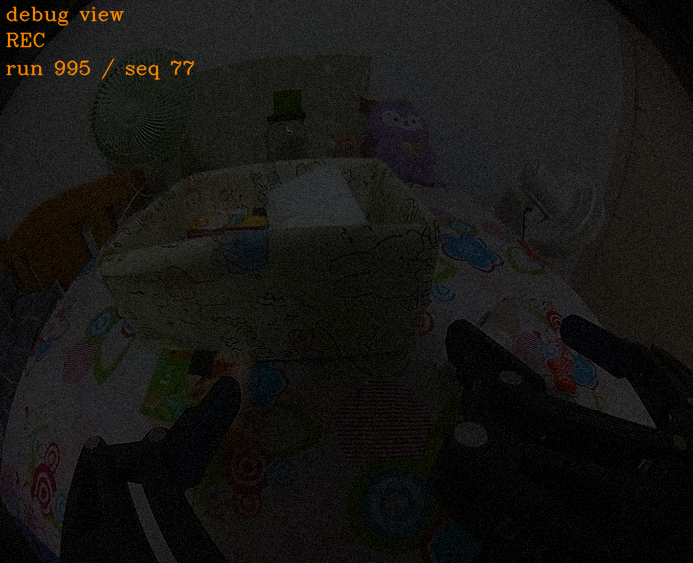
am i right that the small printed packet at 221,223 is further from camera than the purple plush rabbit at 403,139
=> No.
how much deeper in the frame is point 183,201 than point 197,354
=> Roughly 0.050 m.
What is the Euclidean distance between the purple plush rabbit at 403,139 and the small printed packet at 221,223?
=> Roughly 0.407 m.
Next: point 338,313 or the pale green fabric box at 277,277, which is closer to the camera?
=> The pale green fabric box at 277,277.
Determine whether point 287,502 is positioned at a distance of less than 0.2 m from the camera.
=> Yes.
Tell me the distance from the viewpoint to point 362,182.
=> Roughly 0.236 m.
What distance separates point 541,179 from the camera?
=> Roughly 0.485 m.
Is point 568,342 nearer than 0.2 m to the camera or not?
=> Yes.
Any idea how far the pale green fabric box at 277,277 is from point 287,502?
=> Roughly 0.117 m.
